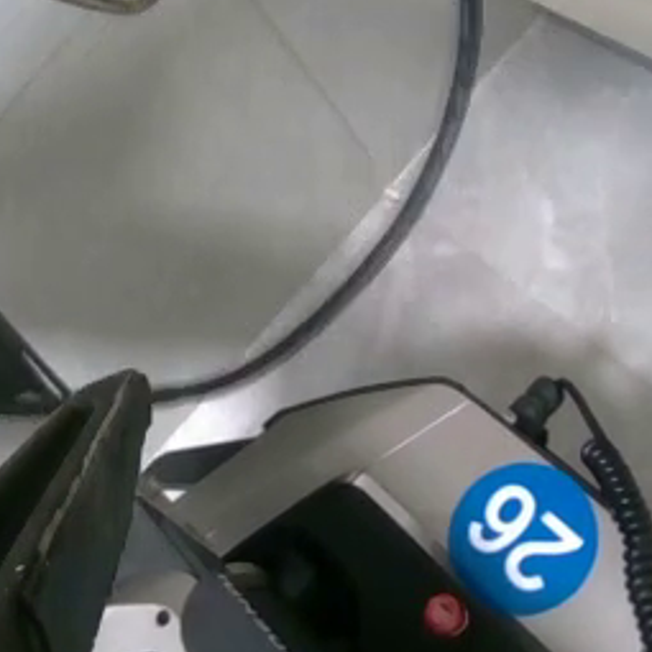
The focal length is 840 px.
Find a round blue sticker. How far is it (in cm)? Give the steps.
Pixel: (525, 517)
Edges: (473, 485), (576, 588)
Span in pixels = √((576 − 473)² + (588 − 485)²) = 146 px
Real span ≈ 9.4 cm
Distance = focal length × real span ÷ span in pixels = 840 × 9.4 ÷ 146 = 54.1 cm
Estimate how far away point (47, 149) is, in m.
0.685
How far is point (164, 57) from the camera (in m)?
0.696
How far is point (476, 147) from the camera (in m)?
0.921
